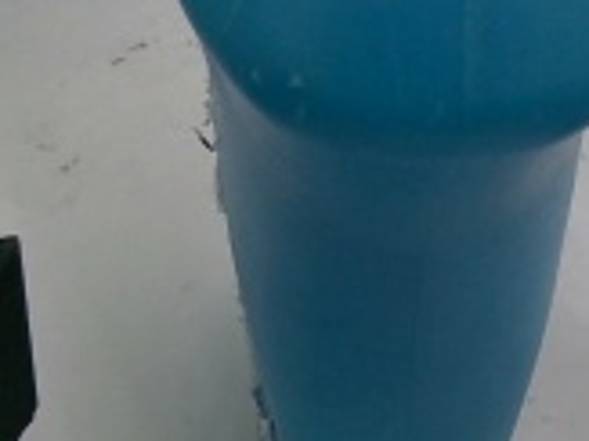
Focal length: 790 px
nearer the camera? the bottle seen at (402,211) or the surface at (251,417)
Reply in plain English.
Looking at the bottle seen at (402,211) and the surface at (251,417), the camera sits closer to the bottle seen at (402,211).
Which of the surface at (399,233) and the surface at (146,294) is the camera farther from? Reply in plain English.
Of the surface at (399,233) and the surface at (146,294), the more distant from the viewpoint is the surface at (146,294).
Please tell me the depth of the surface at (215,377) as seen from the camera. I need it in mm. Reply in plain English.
In this image, the depth of the surface at (215,377) is roughly 202 mm.
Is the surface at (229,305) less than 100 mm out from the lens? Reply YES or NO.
NO
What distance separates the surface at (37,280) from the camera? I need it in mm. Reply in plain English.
The photo places the surface at (37,280) at a depth of 225 mm.
